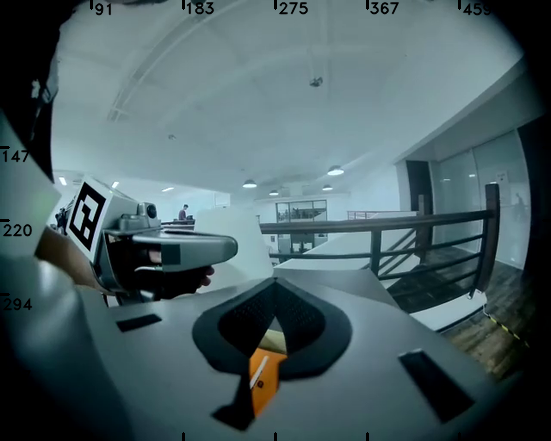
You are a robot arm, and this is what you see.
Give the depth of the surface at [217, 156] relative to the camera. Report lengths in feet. Close to 13.0 feet.
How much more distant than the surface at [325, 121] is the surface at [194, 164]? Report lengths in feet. 3.8 feet behind.
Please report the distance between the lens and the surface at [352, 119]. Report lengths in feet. Approximately 9.2 feet.
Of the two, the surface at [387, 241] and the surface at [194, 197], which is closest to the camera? The nearer one is the surface at [387, 241].
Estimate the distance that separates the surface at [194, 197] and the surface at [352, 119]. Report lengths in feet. Roughly 25.2 feet.
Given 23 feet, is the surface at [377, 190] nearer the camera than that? Yes
